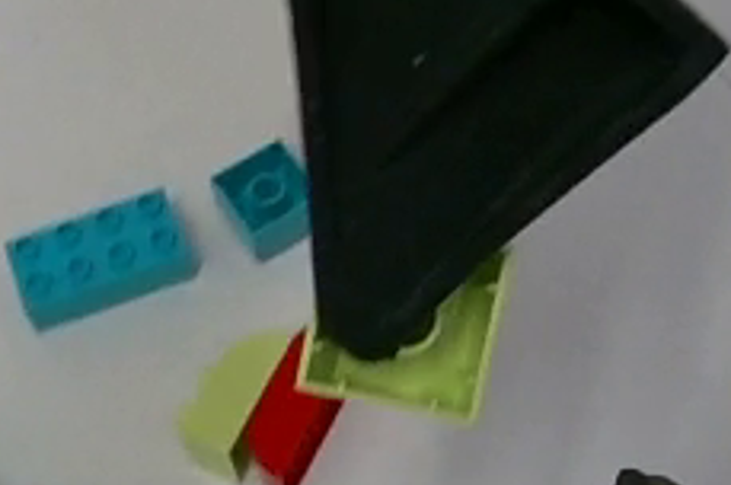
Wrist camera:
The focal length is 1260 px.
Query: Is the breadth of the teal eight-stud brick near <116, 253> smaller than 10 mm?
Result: no
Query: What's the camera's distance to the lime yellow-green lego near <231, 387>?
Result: 42.1 cm
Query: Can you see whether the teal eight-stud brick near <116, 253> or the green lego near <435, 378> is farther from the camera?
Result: the teal eight-stud brick
